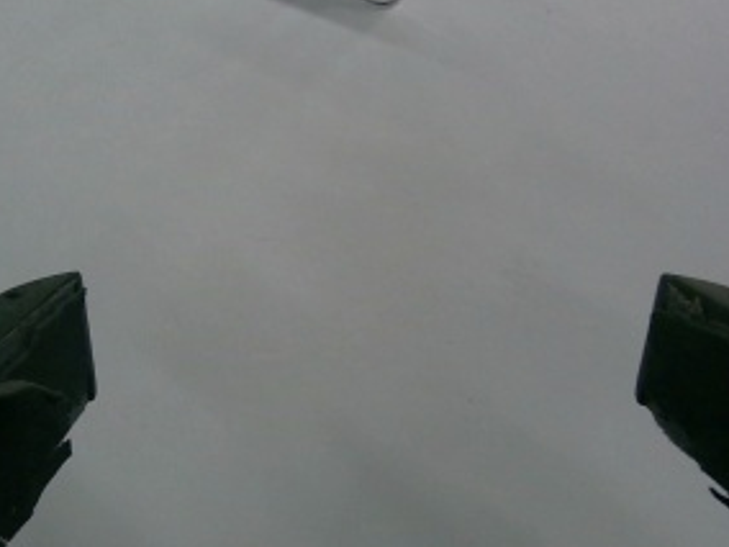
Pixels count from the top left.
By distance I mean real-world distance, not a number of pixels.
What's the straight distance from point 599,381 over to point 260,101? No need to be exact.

Best guess: 7 in.

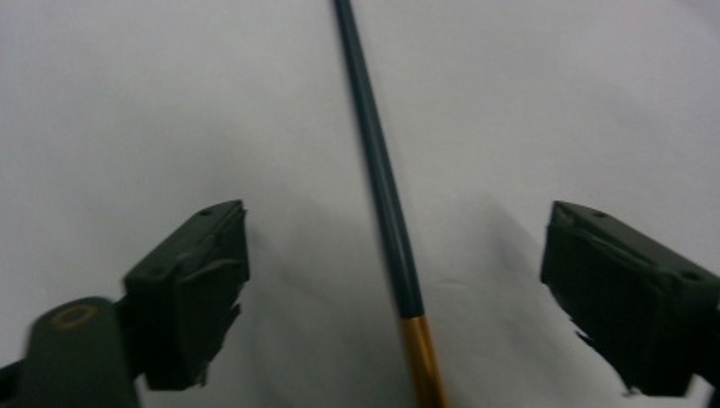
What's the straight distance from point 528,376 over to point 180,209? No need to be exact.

Best guess: 5 in.

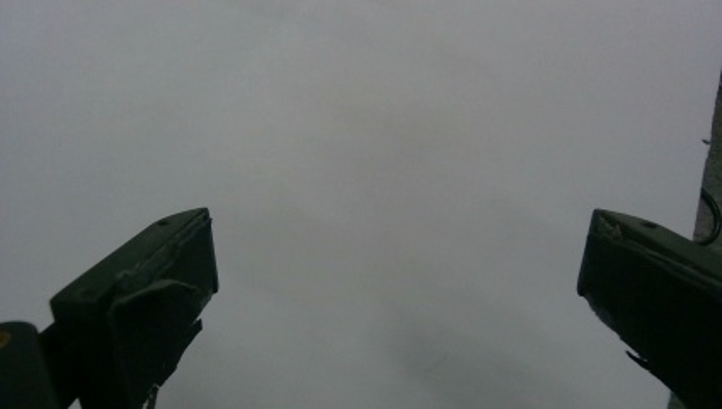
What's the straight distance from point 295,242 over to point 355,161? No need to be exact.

Best guess: 2 in.

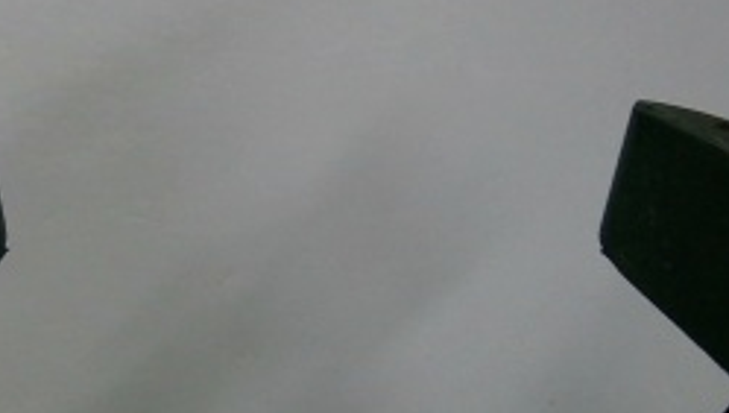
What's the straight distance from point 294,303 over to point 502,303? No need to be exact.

Best guess: 2 in.

